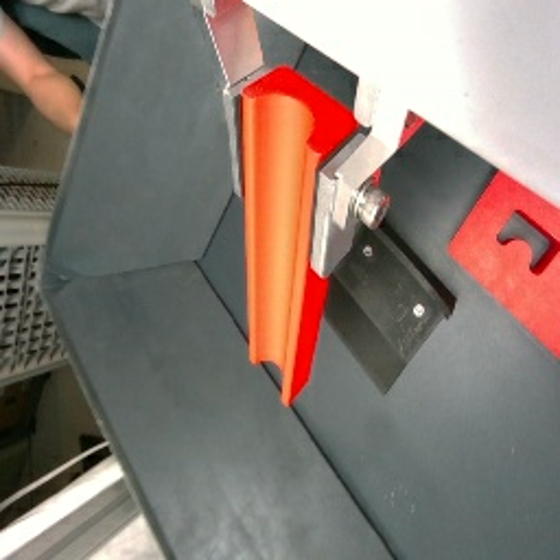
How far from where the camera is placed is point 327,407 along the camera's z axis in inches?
17.96

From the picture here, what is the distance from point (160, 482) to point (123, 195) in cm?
30.1

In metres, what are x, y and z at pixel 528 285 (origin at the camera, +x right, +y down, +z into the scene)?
(0.221, 0.004, 0.293)

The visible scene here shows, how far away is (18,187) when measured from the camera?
1.14 meters

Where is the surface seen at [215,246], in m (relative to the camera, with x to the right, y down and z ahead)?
(-0.091, -0.040, 0.535)

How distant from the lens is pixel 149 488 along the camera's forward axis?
1.432 ft

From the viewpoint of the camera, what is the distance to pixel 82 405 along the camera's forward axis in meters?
2.16

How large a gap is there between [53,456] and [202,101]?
8.865 ft

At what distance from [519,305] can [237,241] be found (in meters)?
0.35

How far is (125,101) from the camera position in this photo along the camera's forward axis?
43.8 centimetres

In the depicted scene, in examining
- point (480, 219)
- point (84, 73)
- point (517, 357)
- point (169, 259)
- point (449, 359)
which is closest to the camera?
point (480, 219)

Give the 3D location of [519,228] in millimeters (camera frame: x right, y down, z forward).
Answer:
(239, -38, 329)

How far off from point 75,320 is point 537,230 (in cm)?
59.0

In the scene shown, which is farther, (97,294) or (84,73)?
(84,73)

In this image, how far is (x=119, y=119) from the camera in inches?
17.60

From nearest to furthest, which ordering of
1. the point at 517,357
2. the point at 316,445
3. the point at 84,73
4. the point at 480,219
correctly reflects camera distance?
the point at 480,219
the point at 517,357
the point at 316,445
the point at 84,73

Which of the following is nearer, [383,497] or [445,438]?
[445,438]

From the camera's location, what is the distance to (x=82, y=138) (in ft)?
1.50

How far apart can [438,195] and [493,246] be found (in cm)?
8.1

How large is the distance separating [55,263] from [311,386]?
1.370 feet

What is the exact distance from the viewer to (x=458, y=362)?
0.37 metres

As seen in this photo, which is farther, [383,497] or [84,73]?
[84,73]

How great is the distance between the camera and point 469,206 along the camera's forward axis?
0.35 meters
